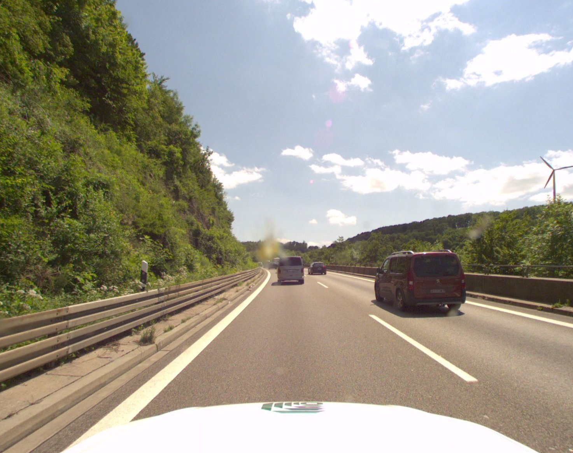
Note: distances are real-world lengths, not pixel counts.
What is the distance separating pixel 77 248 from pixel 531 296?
13.6 m

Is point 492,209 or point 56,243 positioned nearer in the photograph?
point 56,243

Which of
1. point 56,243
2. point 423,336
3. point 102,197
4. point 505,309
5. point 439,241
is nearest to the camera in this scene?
point 423,336

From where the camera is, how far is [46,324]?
15.6ft

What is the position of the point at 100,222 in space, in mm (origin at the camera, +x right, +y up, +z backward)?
(-5330, 101, -10881)

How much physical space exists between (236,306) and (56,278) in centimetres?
581

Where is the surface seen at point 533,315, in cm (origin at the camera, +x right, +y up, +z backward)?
(647, -231, -970)

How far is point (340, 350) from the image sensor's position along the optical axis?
6.32m

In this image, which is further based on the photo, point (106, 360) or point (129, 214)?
point (129, 214)

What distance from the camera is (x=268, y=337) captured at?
24.8 feet

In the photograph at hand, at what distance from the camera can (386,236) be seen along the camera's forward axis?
71521mm

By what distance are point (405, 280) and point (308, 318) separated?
292 cm

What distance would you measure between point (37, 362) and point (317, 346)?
4.22 m

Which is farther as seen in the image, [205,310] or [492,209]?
[492,209]

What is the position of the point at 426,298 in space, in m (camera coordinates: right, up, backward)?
(3.79, -1.95, -10.14)

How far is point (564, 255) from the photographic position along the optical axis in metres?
18.6

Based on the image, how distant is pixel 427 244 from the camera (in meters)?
42.4

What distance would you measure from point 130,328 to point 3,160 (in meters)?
4.35

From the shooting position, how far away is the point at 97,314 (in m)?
5.89

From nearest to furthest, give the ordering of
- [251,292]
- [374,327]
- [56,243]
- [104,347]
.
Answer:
1. [104,347]
2. [374,327]
3. [56,243]
4. [251,292]

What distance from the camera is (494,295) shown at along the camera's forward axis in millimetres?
13507

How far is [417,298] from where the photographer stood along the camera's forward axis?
33.1 feet

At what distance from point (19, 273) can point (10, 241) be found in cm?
90
